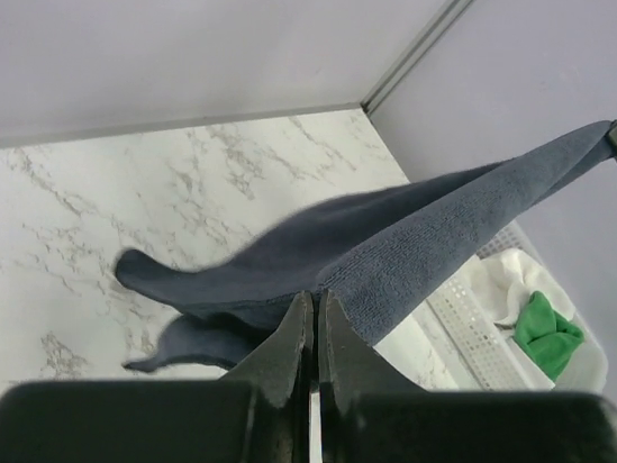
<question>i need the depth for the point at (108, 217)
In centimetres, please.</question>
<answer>52.3 centimetres from the camera.</answer>
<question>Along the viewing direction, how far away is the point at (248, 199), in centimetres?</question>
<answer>Approximately 64.4 centimetres.</answer>
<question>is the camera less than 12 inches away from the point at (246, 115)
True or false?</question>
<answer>False.</answer>
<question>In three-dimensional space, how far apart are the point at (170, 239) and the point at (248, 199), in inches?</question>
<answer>approx 5.5 inches</answer>
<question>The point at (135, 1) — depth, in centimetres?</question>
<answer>It's about 44.8 centimetres away.</answer>
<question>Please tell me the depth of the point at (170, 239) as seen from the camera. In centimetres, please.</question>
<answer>54.9 centimetres from the camera.</answer>
